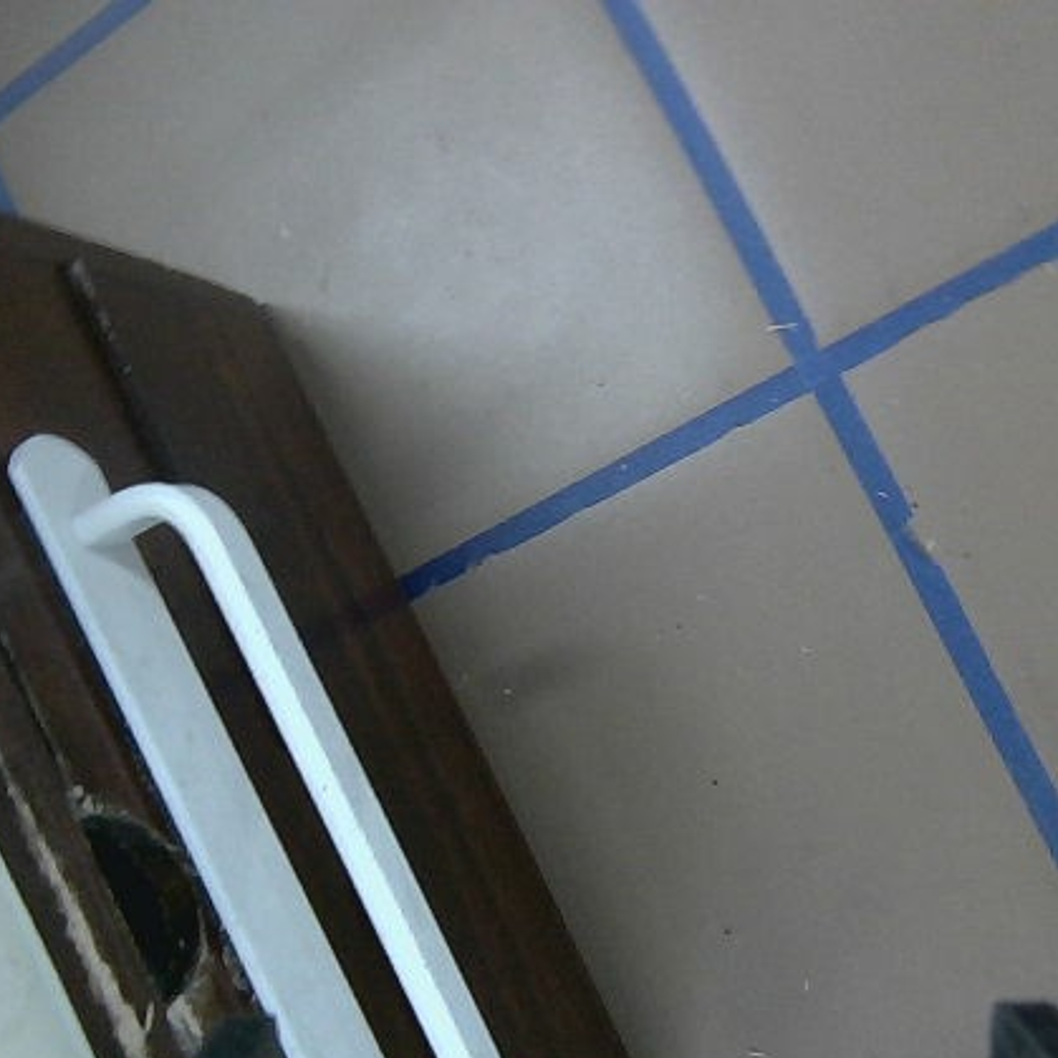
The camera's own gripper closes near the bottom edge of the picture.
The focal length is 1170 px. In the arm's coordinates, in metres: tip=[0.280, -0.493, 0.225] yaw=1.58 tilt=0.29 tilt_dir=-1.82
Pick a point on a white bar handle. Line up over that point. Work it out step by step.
White bar handle: pixel (89, 523)
Going straight down, the gripper lands at: (778, 764)
Gap right in the picture: about -0.127 m
Gap up in the picture: about 0.076 m
Picture right, in the arm's axes = (cos(yaw), sin(yaw)) = (cos(1.58), sin(1.58)) = (-0.009, 1.000)
Picture up, in the arm's axes = (-sin(yaw), cos(yaw)) = (-1.000, -0.009)
Move = gap right * picture right + gap up * picture up = -0.127 * (-0.009, 1.000) + 0.076 * (-1.000, -0.009) = (-0.075, -0.128) m
Goal = tip + move = (0.280, -0.493) + (-0.075, -0.128) = (0.205, -0.621) m
Distance to move = sqrt((-0.075)^2 + (-0.128)^2) = 0.148 m
Lined up already (within 0.02 m)? 0.148 >= 0.02, so no
